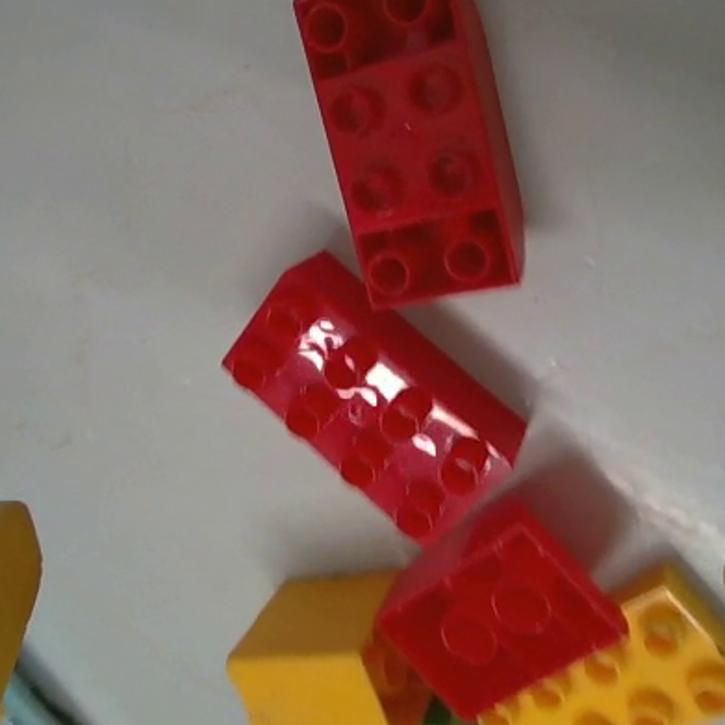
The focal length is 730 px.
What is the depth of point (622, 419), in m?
0.157
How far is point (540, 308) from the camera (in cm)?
15.8
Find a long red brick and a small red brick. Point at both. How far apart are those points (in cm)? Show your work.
Long red brick: pixel (373, 419), depth ≈ 15.7 cm
Small red brick: pixel (497, 605), depth ≈ 15.6 cm
Offset in the image plane ≈ 4.8 cm
Depth offset = 15.7 − 15.6 = 0.1 cm
Total distance = √(offset in the image plane² + depth offset²) = √(4.8² + 0.1²) = 4.8 cm
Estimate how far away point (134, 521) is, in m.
0.219
